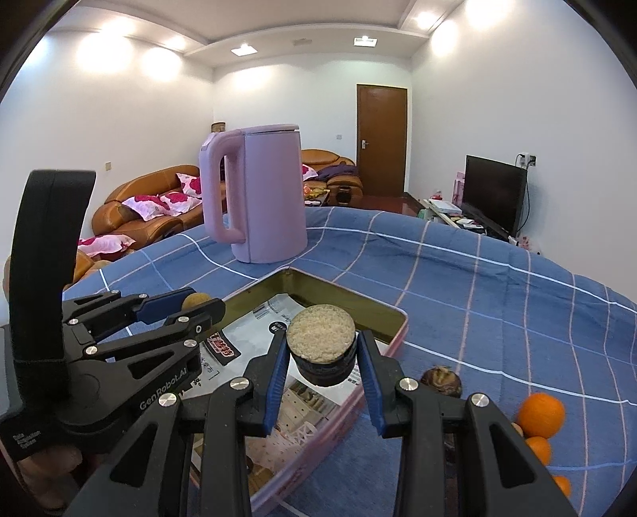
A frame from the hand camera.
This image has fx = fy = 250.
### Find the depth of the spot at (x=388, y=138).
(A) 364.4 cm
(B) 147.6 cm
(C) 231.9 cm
(A) 364.4 cm

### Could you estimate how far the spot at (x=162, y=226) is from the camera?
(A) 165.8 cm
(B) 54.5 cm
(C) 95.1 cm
(A) 165.8 cm

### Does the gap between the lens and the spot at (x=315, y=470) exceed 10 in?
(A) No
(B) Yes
(A) No

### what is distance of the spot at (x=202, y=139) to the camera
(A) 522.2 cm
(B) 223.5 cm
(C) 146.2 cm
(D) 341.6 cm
(D) 341.6 cm

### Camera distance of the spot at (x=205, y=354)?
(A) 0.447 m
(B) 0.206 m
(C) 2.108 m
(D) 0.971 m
(B) 0.206 m

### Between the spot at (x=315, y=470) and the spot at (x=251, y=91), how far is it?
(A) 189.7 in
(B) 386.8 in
(A) 189.7 in

